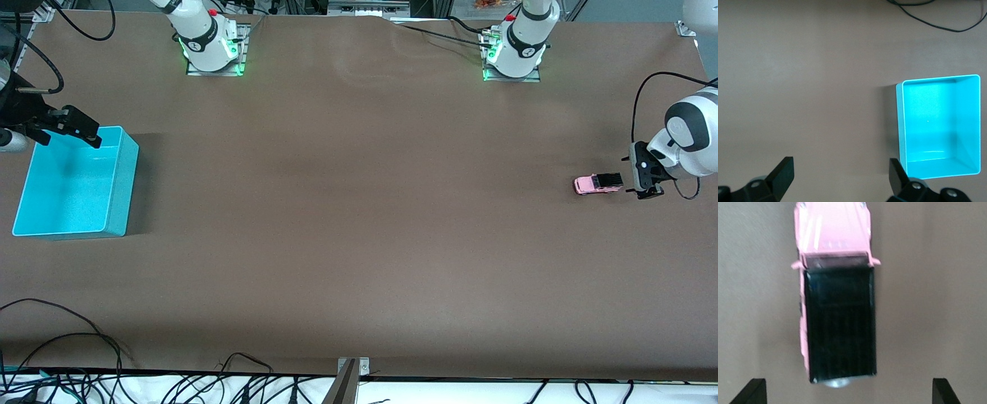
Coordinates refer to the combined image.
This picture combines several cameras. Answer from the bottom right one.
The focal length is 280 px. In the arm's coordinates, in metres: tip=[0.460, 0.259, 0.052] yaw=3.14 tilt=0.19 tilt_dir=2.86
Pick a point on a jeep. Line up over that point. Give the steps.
Jeep: at (834, 288)
Going straight down, the gripper lands at: (848, 376)
Offset right in the picture ≈ -0.006 m
Offset up in the picture ≈ 0.055 m
Picture right, in the arm's axes = (cos(yaw), sin(yaw)) = (cos(3.14), sin(3.14)) = (-1.000, 0.002)
Picture up, in the arm's axes = (-sin(yaw), cos(yaw)) = (-0.002, -1.000)
Move = offset right × picture right + offset up × picture up = -0.006 × (-1.000, 0.002) + 0.055 × (-0.002, -1.000) = (0.006, -0.055) m
Target = tip + move = (0.460, 0.259) + (0.006, -0.055) = (0.466, 0.204) m
Distance to move = √(0.006² + (-0.055)²) = 0.055 m
Lined up before moving (within 0.02 m)? 0.055 ≥ 0.02, so no
